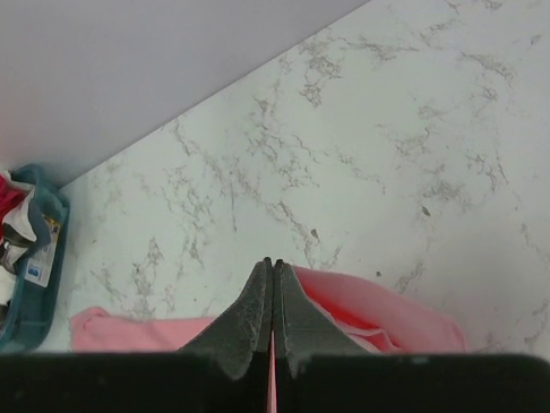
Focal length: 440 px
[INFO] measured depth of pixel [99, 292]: 69.0 centimetres
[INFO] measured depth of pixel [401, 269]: 43.9 centimetres
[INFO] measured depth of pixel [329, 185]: 53.1 centimetres
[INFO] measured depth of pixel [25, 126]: 75.1 centimetres
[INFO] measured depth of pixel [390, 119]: 52.1 centimetres
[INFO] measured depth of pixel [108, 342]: 61.7 centimetres
